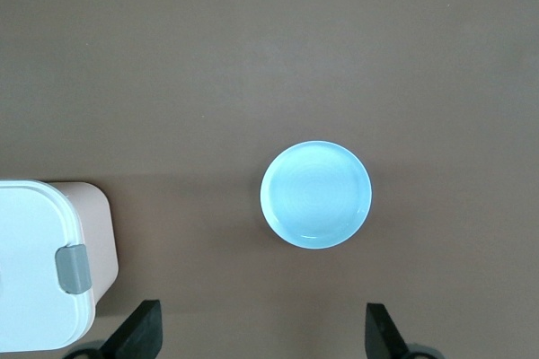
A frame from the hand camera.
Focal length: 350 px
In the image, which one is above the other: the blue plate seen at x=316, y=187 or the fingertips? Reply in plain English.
In the image, the blue plate seen at x=316, y=187 is above the fingertips.
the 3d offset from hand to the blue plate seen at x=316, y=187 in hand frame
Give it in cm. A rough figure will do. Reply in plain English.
Approximately 6 cm to the right, 1 cm up and 42 cm forward.
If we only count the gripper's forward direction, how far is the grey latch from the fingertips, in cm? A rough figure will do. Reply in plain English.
Estimated 28 cm.
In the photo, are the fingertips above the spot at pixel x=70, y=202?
No.
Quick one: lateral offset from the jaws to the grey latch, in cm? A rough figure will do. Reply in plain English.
Maybe 27 cm to the left.
